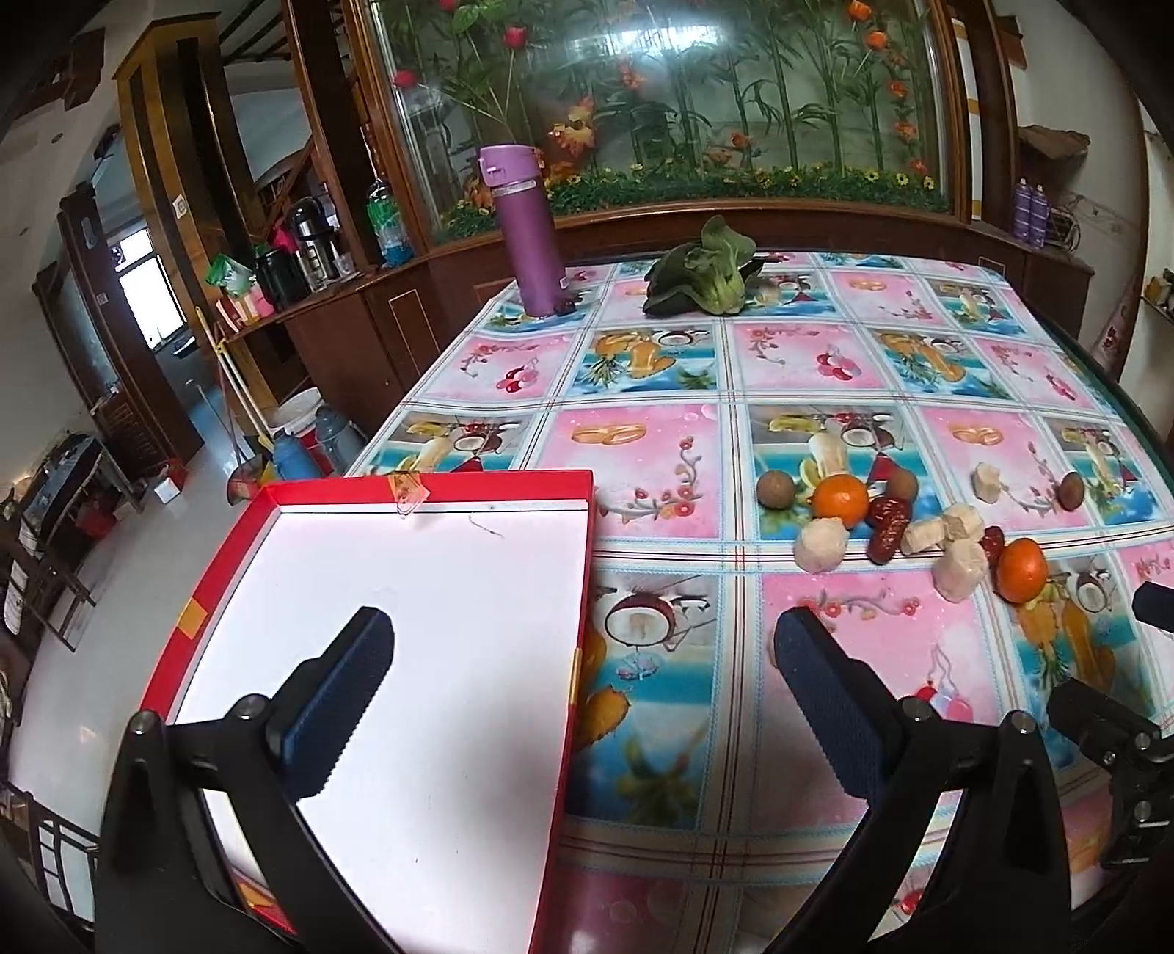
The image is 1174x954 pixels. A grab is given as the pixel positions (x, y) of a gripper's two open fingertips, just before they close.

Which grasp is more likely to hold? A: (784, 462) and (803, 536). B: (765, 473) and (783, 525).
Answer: B

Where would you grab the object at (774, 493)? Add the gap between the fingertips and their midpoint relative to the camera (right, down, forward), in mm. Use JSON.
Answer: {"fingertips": [[767, 466], [776, 532]], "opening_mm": 52, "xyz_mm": [108, 8, 241]}

